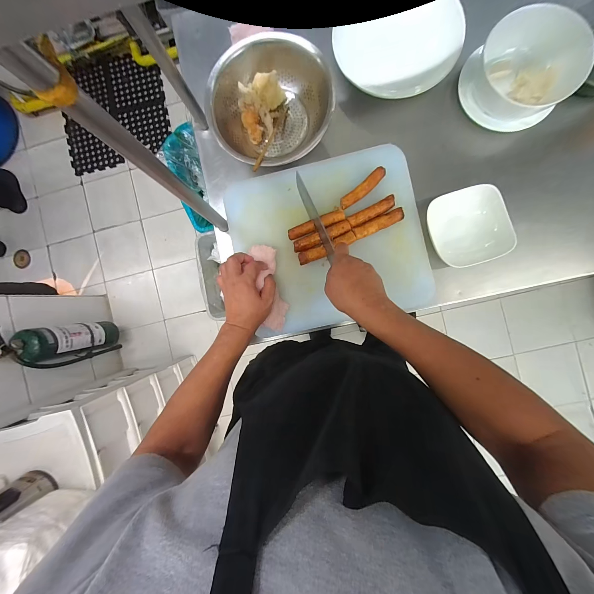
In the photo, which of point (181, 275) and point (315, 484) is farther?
point (181, 275)

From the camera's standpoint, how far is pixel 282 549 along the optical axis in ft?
0.491

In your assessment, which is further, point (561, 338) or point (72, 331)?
point (561, 338)

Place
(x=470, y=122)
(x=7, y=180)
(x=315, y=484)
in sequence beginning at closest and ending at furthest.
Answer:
(x=315, y=484) < (x=470, y=122) < (x=7, y=180)

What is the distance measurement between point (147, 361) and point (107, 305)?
385 millimetres

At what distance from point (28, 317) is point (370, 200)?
1.381 m

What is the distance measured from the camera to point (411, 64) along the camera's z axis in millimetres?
593

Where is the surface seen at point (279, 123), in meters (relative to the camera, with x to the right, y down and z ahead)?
(-0.038, -0.374, 0.553)

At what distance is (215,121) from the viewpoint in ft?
1.645

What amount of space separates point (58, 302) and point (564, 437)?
1685 mm

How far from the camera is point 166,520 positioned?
0.181m

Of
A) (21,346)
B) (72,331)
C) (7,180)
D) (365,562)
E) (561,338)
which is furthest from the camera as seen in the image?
(7,180)

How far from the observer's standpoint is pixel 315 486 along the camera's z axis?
181 mm

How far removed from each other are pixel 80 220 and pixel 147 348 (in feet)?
2.743

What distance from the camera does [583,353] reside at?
4.355 feet

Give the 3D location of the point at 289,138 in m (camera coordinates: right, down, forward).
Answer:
(-0.016, -0.339, 0.549)

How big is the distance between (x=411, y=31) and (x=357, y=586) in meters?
0.921

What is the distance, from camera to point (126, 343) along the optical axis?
1454 millimetres

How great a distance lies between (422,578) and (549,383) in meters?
1.725

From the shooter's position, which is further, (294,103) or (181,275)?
(181,275)

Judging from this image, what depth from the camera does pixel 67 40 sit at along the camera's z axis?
1330 mm

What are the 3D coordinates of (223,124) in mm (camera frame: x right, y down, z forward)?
(-151, -356, 529)

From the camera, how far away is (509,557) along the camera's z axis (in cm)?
14.4
